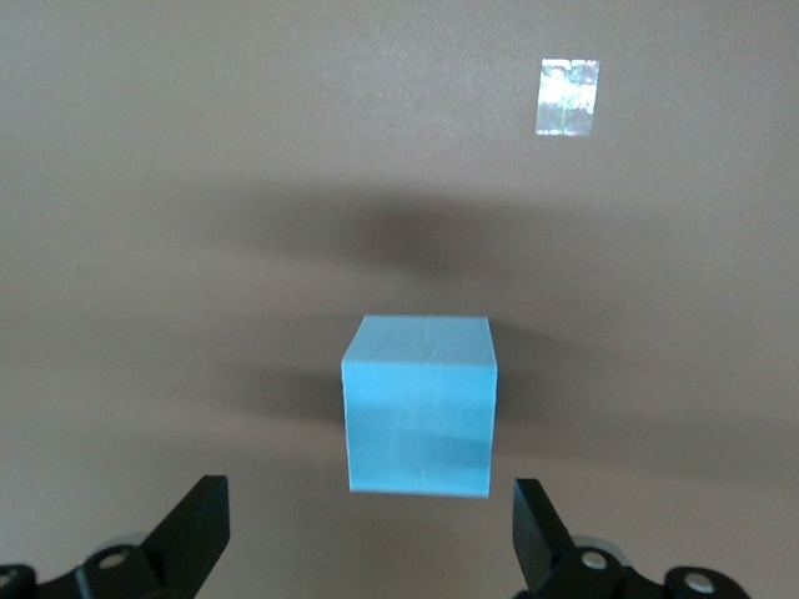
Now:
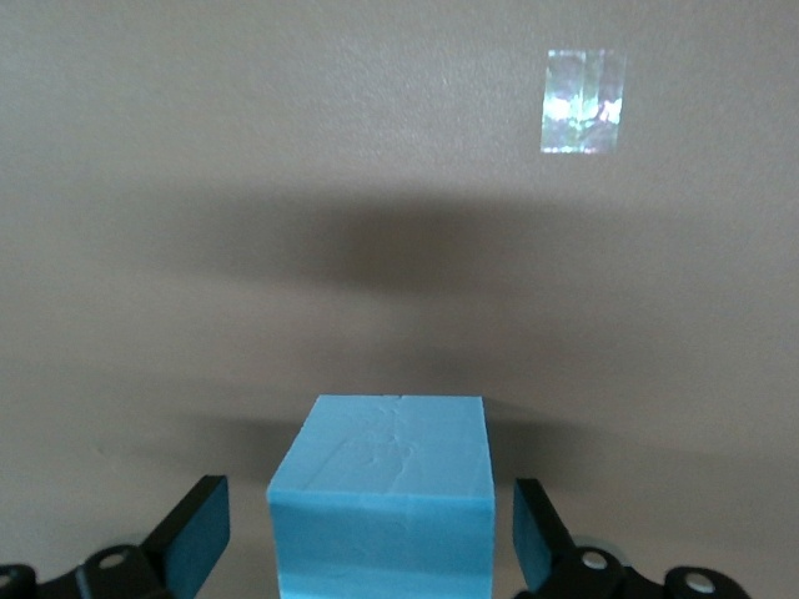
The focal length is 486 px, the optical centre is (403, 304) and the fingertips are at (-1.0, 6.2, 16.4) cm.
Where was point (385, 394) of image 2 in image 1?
[415, 315]
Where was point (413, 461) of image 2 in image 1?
[440, 349]
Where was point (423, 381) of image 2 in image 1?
[443, 311]
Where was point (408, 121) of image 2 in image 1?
[439, 108]
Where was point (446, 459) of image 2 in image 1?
[462, 351]
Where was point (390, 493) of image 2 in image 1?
[426, 364]
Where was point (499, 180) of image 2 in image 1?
[505, 154]
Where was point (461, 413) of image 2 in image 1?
[472, 325]
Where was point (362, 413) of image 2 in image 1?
[400, 325]
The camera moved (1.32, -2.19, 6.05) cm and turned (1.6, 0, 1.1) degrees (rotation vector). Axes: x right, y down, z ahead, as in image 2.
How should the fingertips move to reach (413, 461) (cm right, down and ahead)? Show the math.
Match in image 1: (440, 349)
Lens distortion: small
Corrected for the turn = (440, 349) rotated by (-1.6, 0, -1.1) degrees = (441, 362)
Shift in y = 362 − 461 = -99 px
Pixels from centre = 362 − 304 = 58 px
Depth = (focal length × move down − pixels from centre × move ahead) ÷ shift = (486 × (-2.19) − 58 × 6.05) ÷ (-99) = (-1064.34 − 350.9) ÷ (-99) = -1415.24 ÷ (-99) = 14.3 cm
Right of the camera = (x − centre x) × depth ÷ focal length = (413 − 403) × 14.3 ÷ 486 = 0.3 cm
Down from the camera = (y − centre y) × depth ÷ focal length = (461 − 304) × 14.3 ÷ 486 = 4.6 cm
Offset = (right, down, depth) − fingertips = (0.3, 4.6, 14.3) − (-1.0, 6.2, 16.4) = (1.3, -1.6, -2.1) cm
Would the fingertips close on that exact spot? maybe
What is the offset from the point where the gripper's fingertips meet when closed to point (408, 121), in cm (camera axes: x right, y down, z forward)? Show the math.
Match in image 1: (439, 108)
Lens distortion: small
Corrected for the turn = (439, 108) rotated by (-1.6, 0, -1.1) degrees = (435, 123)
Shift in x = 435 − 408 = 27 px
Pixels from centre = 435 − 403 = 32 px
Depth = (focal length × move right − pixels from centre × move ahead) ÷ shift = (486 × 1.32 − 32 × 6.05) ÷ 27 = (641.52 − 193.6) ÷ 27 = 447.92 ÷ 27 = 16.6 cm
Right of the camera = (x − centre x) × depth ÷ focal length = (408 − 403) × 16.6 ÷ 486 = 0.2 cm
Down from the camera = (y − centre y) × depth ÷ focal length = (121 − 304) × 16.6 ÷ 486 = -6.3 cm
Offset = (right, down, depth) − fingertips = (0.2, -6.3, 16.6) − (-1.0, 6.2, 16.4) = (1.2, -12.5, 0.2) cm
Would the fingertips close on that exact spot? no
